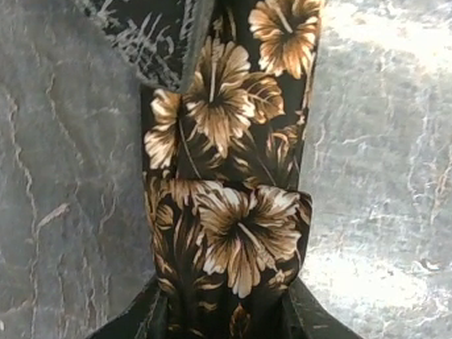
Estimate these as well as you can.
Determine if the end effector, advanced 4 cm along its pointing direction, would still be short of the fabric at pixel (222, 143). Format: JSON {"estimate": false}
